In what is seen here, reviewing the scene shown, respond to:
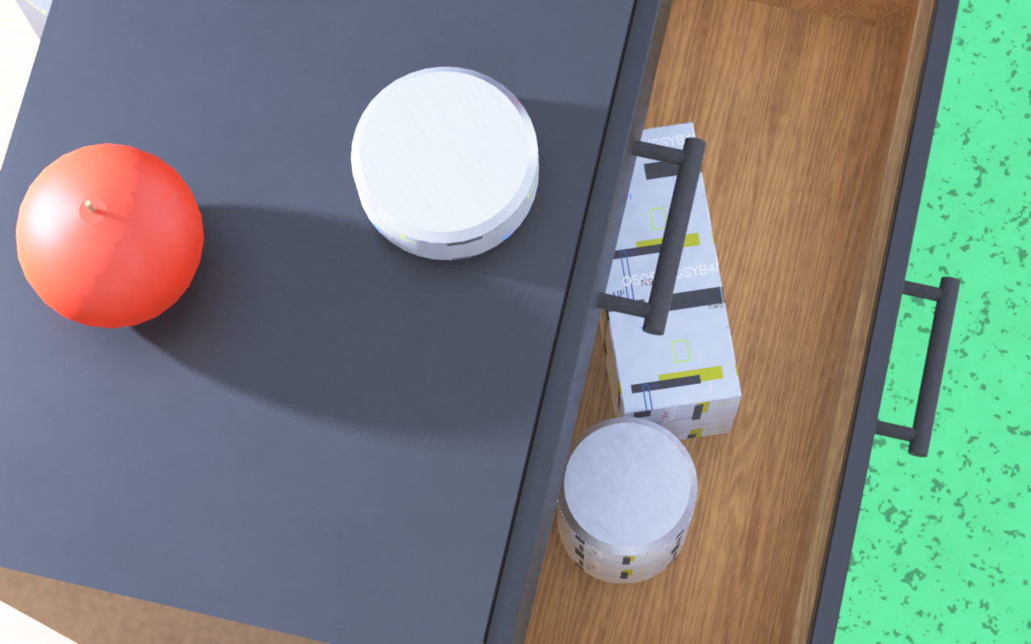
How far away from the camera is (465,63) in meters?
1.055

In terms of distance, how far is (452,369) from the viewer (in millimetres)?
1017

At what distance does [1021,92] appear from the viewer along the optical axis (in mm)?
2221

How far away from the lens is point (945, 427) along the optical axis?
213.5 cm

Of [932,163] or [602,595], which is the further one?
[932,163]

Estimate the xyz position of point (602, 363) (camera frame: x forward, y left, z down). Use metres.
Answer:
(1.291, -0.050, 0.024)

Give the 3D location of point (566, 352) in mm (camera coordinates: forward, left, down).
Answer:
(1030, -24, 14)

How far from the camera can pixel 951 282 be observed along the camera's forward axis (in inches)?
48.48

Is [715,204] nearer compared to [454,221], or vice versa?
[454,221]

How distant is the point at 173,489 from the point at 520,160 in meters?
0.216

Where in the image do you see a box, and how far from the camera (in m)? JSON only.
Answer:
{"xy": [697, 334], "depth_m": 1.198}

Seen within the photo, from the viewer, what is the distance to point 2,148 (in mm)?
1493

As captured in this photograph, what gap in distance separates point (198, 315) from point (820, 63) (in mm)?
477

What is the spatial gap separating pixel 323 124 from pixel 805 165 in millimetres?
377

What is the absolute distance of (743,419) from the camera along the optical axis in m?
1.281

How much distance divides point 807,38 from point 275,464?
1.633ft

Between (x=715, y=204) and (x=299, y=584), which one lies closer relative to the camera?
(x=299, y=584)

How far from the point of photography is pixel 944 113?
7.274 ft
